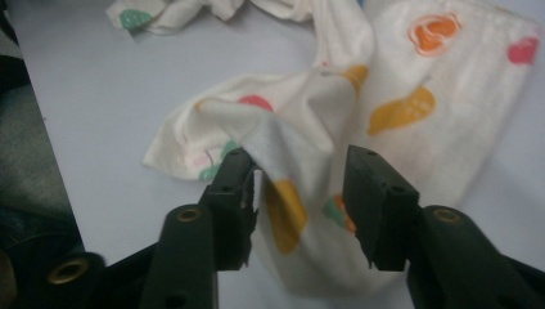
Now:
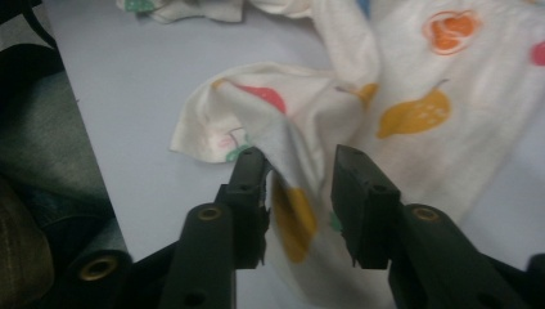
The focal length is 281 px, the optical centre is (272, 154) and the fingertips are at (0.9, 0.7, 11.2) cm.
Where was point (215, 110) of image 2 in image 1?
[193, 130]
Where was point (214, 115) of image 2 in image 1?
[192, 135]
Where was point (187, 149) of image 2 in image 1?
[160, 164]
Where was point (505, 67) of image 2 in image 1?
[484, 64]
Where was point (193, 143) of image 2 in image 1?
[167, 160]
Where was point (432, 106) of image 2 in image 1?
[418, 101]
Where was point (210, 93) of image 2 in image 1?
[191, 113]
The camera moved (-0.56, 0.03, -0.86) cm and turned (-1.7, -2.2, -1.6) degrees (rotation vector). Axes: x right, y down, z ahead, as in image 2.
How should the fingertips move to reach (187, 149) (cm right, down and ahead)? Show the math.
Match in image 1: (160, 164)
Lens distortion: small
Without the rotation = (160, 164) rotated by (1.7, 2.2, 1.6) degrees = (172, 153)
Shift in x = 172 − 187 = -15 px
Pixels from centre = 172 − 272 = -100 px
Depth = (focal length × move right − pixels from centre × move ahead) / shift = (281 × (-0.56) − (-100) × (-0.86)) / (-15) = (-157.36 − 86) / (-15) = -243.36 / (-15) = 16.2 cm
Right of the camera = (x − centre x) × depth / focal length = (187 − 272) × 16.2 / 281 = -4.9 cm
Down from the camera = (y − centre y) × depth / focal length = (149 − 154) × 16.2 / 281 = -0.3 cm
From the fingertips = (right, down, depth) − fingertips = (-4.9, -0.3, 16.2) − (0.9, 0.7, 11.2) = (-5.8, -1.0, 5.0) cm
Between the fingers? no
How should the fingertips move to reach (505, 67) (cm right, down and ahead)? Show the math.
Match in image 1: (484, 64)
Lens distortion: small
Without the rotation = (484, 64) rotated by (1.7, 2.2, 1.6) degrees = (506, 58)
Shift in y = 58 − 67 = -9 px, too small to triangulate
Estimated depth ≈ 14.4 cm
Right of the camera ≈ 12.1 cm
Down from the camera ≈ -4.5 cm
From the fingertips = (right, down, depth) − fingertips = (12.1, -4.5, 14.4) − (0.9, 0.7, 11.2) = (11.2, -5.2, 3.2) cm
Between the fingers? no
